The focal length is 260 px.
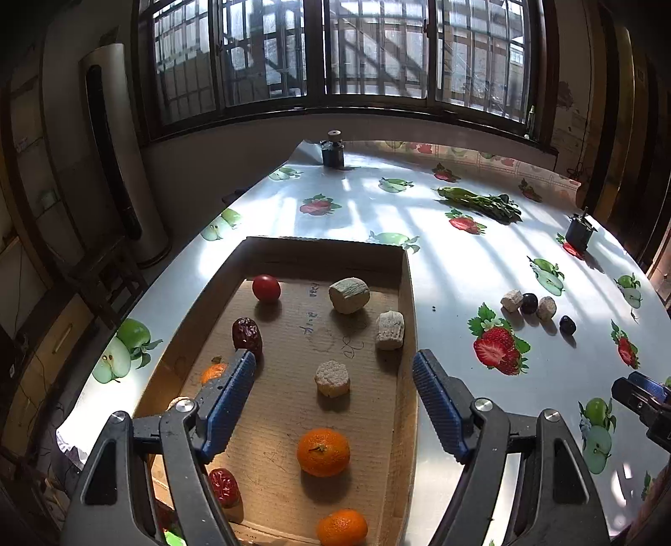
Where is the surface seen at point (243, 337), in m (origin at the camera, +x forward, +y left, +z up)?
(0.215, 0.081, -0.048)

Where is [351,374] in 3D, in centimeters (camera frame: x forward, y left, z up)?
(21.4, -1.4, -7.9)

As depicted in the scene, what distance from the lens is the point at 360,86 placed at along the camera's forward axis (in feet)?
3.652

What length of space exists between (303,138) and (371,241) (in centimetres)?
112.0

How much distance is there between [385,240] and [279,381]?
0.251m

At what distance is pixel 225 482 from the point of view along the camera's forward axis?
12.7 cm

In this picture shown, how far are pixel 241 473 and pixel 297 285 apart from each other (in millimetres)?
209

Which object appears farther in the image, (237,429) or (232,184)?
(232,184)

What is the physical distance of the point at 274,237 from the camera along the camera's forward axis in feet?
1.019

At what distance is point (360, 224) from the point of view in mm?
404

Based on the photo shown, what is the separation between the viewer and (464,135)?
1.029 meters

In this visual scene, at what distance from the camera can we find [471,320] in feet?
0.834

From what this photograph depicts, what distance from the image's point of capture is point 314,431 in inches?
6.13

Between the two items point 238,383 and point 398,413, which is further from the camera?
point 398,413

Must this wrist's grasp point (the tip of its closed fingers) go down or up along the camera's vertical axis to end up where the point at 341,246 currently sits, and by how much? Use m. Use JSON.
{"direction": "up", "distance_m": 0.078}

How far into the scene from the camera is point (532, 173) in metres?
0.530

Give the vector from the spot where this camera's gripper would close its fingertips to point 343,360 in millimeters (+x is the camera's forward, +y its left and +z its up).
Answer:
(94, -8, -34)

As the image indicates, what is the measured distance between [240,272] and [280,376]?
0.155 metres

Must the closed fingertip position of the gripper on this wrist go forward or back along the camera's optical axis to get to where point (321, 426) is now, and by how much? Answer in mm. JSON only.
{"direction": "forward", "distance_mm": 48}

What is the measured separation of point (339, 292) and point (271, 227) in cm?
21.7

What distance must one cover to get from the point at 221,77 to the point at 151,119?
679 mm

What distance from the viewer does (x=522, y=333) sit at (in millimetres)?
234

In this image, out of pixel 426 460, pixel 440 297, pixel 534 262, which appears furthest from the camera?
pixel 534 262

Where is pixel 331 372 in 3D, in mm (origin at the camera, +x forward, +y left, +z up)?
(197, 3, -71)

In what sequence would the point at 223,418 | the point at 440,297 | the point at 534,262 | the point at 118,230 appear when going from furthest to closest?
the point at 118,230 → the point at 534,262 → the point at 440,297 → the point at 223,418

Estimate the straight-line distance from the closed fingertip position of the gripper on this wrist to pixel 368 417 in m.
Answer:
0.094

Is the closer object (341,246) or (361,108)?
(341,246)
